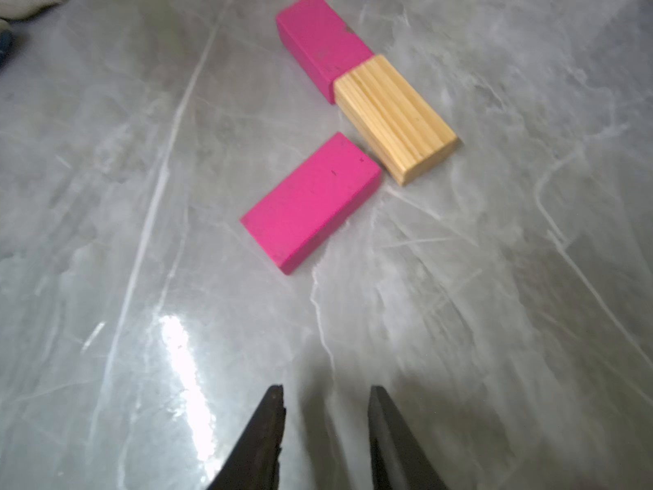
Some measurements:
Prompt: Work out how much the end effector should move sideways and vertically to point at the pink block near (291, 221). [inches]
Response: left: 0.6 in; up: 1.7 in

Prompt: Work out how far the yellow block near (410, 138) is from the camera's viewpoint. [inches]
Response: 4.9 in

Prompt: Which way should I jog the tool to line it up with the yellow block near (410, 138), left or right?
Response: right

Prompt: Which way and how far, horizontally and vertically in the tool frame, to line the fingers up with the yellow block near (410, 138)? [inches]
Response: right: 1.5 in; up: 2.8 in

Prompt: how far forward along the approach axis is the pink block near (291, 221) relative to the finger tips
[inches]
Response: 1.8 in

